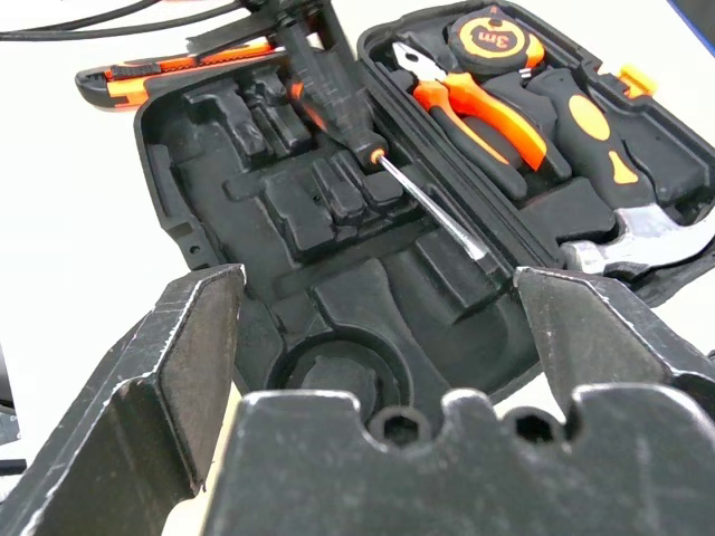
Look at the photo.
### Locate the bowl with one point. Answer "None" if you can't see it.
None

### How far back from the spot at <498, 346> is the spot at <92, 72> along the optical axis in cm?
about 9.5 centimeters

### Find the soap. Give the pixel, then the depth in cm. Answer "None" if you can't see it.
None

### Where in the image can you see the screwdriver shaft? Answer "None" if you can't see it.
<430, 209>

